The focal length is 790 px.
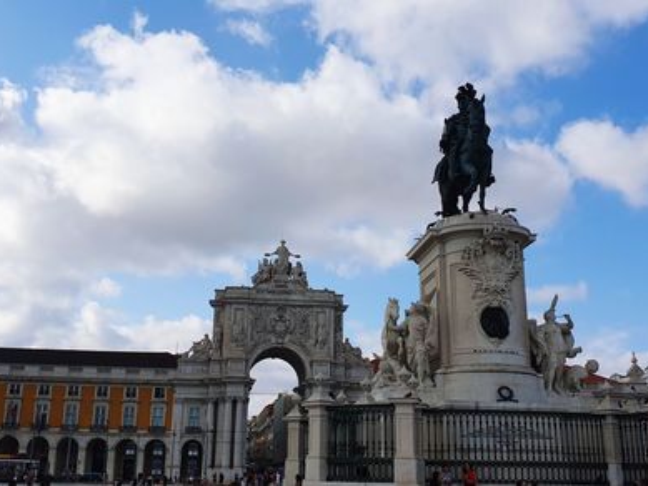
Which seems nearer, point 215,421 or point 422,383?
point 422,383

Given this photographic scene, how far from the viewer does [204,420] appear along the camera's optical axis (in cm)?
6482

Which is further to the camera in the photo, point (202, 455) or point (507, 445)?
point (202, 455)

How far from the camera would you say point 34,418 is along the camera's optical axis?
6277 centimetres

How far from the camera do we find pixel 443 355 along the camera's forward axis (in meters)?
14.5

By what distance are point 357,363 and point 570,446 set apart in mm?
57183

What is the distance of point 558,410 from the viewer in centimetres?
1310

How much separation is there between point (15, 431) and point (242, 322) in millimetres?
19758

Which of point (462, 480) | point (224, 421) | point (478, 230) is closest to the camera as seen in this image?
point (462, 480)

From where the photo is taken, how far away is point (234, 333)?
67.1 m

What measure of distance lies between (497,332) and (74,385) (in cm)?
5604

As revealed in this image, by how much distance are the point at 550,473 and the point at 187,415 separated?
5527 cm

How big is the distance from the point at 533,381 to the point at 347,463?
12.3 feet

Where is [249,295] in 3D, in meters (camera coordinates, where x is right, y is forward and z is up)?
(-6.49, 68.55, -4.55)

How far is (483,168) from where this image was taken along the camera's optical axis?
1591cm

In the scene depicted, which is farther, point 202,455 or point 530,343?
point 202,455

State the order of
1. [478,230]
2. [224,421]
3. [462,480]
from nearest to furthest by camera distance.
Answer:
[462,480] < [478,230] < [224,421]

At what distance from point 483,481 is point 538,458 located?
1007 millimetres

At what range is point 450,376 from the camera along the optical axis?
46.2ft

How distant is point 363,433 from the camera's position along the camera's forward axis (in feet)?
42.5

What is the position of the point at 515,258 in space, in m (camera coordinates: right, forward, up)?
(3.56, 14.67, -0.30)

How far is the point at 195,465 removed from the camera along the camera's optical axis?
64642 mm

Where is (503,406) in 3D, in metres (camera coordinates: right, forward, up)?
(2.97, 13.02, -2.71)
